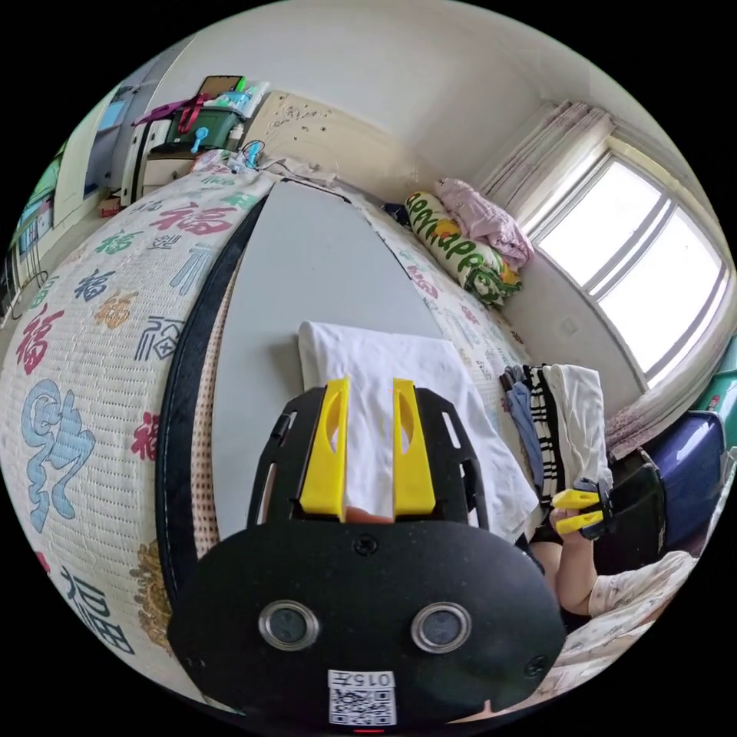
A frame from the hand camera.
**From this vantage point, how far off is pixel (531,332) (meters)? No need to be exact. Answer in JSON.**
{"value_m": 1.80}

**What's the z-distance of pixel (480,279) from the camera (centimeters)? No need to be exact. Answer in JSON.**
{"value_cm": 164}

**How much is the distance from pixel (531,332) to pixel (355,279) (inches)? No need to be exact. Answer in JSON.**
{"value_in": 79}

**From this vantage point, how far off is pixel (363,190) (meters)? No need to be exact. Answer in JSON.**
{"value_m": 2.09}

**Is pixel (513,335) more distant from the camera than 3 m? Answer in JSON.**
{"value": false}

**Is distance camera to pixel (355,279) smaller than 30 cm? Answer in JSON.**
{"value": false}

